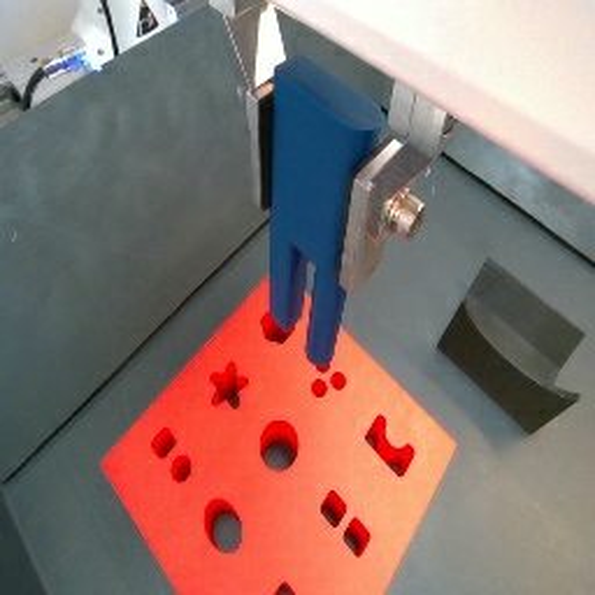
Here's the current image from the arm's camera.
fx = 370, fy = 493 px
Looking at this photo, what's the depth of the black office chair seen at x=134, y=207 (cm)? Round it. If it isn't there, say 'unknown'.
unknown
Where in the image do you see the red board, and how far from the camera (in cm)? If it isn't there, say 'unknown'.
x=187, y=500, 31cm
